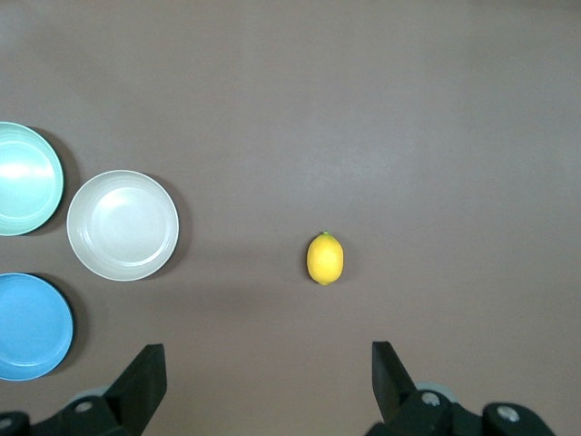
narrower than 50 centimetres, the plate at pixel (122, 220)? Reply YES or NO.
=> YES
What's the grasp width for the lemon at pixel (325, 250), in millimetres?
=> ~60 millimetres
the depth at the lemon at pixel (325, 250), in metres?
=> ~0.594 metres
